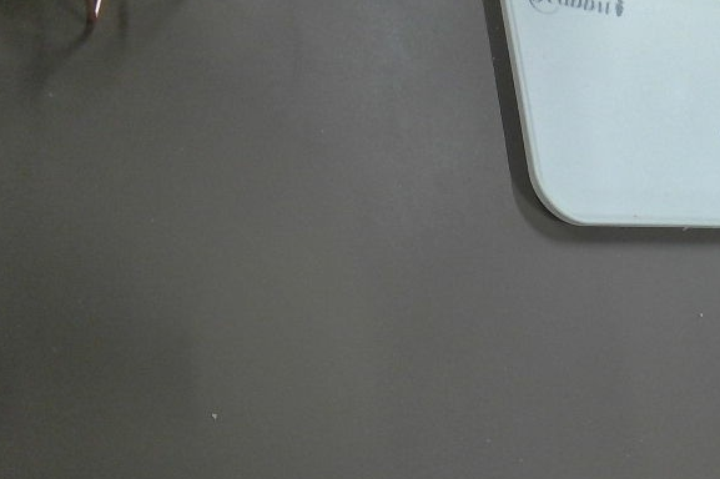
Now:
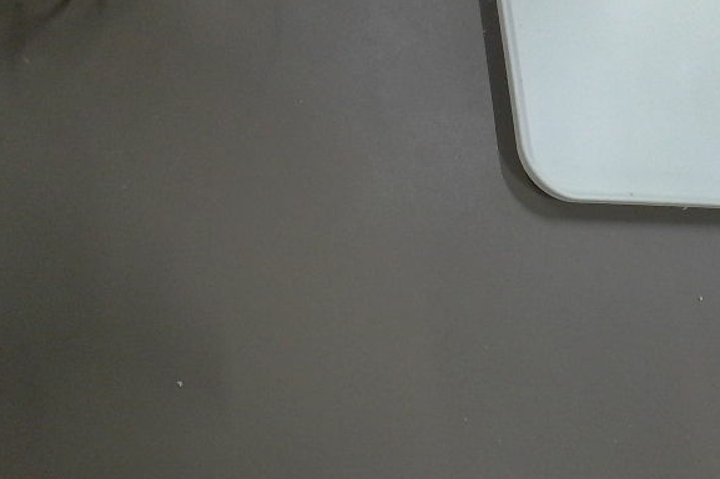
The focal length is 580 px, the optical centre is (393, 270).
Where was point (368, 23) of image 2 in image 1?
[383, 51]
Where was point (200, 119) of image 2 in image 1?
[224, 149]
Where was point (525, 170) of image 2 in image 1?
[536, 193]
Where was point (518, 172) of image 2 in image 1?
[529, 197]
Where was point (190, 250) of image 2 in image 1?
[219, 281]
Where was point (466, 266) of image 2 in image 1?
[484, 290]
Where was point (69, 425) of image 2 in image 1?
[106, 463]
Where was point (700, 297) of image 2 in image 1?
[701, 314]
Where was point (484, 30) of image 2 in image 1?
[493, 57]
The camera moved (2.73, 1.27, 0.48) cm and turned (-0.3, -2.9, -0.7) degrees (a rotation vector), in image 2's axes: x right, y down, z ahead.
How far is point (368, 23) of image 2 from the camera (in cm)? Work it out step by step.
Same point in image 1: (383, 51)
Lens distortion: small
Without the rotation = (383, 51) rotated by (0.3, 2.9, 0.7) degrees = (415, 47)
Parallax in x = 415 − 368 = 47 px
Pixels from centre = 415 − 393 = 22 px
Depth = (focal length × move right − pixels from centre × move ahead) ÷ parallax = (580 × 2.73 − 22 × 0.48) ÷ 47 = (1583.4 − 10.56) ÷ 47 = 1572.84 ÷ 47 = 33.5 cm
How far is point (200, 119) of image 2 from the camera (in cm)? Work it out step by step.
Same point in image 1: (224, 149)
Lens distortion: small
Without the rotation = (224, 149) rotated by (0.3, 2.9, 0.7) degrees = (257, 146)
Parallax in x = 257 − 200 = 57 px
Pixels from centre = 257 − 393 = -136 px
Depth = (focal length × move right − pixels from centre × move ahead) ÷ parallax = (580 × 2.73 − (-136) × 0.48) ÷ 57 = (1583.4 − (-65.28)) ÷ 57 = 1648.68 ÷ 57 = 28.9 cm
